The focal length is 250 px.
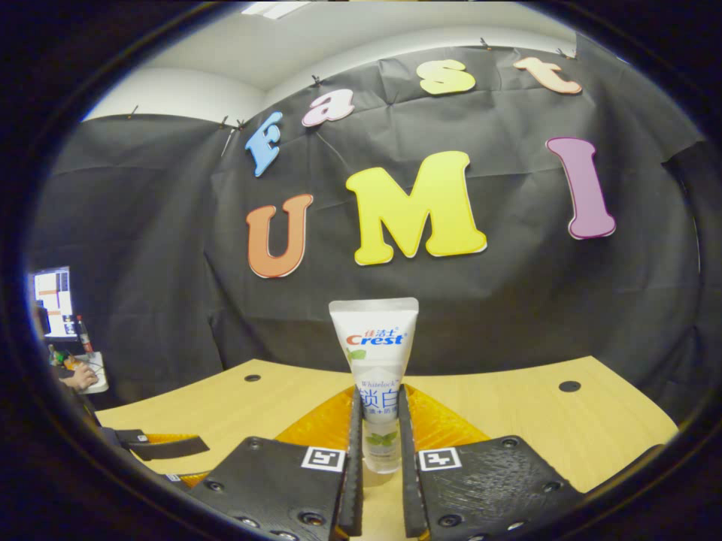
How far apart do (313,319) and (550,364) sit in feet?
2.17

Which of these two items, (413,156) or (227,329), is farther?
(227,329)

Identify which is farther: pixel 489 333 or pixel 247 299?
pixel 247 299

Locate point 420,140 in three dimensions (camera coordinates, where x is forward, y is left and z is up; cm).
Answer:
(59.4, -16.2, 43.0)

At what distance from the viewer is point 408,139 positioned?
61.2 cm

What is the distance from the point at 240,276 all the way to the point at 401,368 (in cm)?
89.7

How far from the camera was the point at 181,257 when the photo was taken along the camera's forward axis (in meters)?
0.92

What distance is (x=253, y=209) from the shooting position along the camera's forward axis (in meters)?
0.88

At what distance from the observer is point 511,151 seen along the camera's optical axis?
1.511 feet

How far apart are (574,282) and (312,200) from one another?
0.78m

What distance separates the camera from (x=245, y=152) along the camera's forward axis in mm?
986

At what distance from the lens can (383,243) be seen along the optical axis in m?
0.62

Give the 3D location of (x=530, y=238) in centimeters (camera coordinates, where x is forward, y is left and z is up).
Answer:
(44.1, -37.6, 8.5)

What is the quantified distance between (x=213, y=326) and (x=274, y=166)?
33.32 inches

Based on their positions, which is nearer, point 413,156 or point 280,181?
point 413,156

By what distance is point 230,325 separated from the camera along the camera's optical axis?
89.4 centimetres

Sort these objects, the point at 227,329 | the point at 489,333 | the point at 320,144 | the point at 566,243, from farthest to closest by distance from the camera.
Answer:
the point at 227,329 > the point at 320,144 > the point at 489,333 > the point at 566,243

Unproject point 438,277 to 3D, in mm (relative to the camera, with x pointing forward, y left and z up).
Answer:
(554, -184, -19)

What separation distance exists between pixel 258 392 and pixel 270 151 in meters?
1.03

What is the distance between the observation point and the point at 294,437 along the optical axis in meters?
0.08

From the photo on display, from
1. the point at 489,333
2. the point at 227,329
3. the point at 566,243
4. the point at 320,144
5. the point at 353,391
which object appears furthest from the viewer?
the point at 227,329

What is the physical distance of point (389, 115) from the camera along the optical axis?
651 millimetres

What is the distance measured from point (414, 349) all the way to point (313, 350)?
11.35 inches
